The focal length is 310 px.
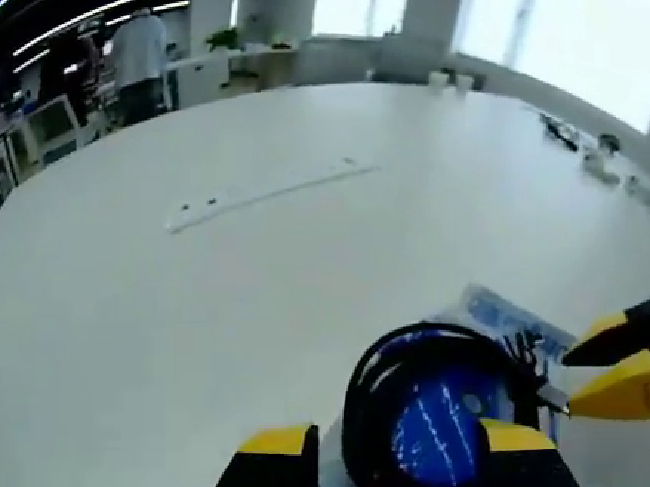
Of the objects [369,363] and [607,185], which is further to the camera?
[607,185]

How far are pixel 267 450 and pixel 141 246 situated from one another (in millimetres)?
286

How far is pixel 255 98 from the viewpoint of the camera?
78.8 cm

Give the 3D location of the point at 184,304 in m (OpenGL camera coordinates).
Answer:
(-0.117, -0.044, -0.235)

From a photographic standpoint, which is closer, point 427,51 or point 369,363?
point 369,363

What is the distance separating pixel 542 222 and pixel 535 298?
0.167m

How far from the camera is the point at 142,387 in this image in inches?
6.95

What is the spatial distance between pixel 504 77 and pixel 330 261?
2473 millimetres

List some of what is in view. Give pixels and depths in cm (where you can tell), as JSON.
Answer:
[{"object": "white table", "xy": [178, 326], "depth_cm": 21.8}, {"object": "black coiled cable", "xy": [372, 372]}, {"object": "blue-and-clear plastic bag", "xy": [511, 317]}, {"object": "long white power strip", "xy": [270, 193], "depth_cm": 36.8}]

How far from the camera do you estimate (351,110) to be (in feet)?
2.238

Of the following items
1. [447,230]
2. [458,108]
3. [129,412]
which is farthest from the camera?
[458,108]

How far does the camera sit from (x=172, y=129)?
1.981 feet

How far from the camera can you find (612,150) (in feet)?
3.056

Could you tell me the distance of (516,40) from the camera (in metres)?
1.699

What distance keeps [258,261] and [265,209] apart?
0.085 m

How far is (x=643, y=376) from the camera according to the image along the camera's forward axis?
0.068 meters

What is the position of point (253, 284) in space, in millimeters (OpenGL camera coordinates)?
(-59, -32, -252)

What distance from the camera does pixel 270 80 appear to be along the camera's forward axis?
3.106m
